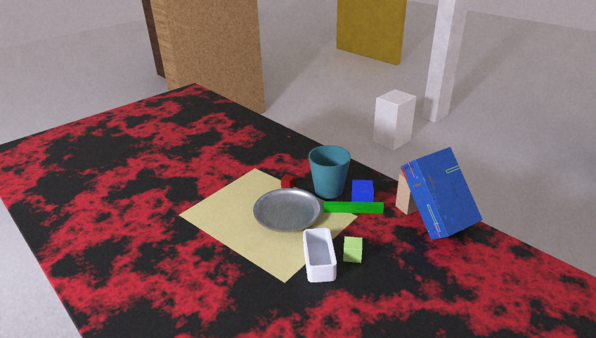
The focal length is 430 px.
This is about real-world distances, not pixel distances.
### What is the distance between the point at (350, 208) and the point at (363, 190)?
Around 43 millimetres

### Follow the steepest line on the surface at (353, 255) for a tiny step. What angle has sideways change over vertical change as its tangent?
Around 0°

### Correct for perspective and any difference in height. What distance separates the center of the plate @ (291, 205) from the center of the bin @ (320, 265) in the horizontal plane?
Around 143 millimetres

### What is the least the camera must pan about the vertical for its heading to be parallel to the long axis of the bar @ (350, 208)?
Around 86°

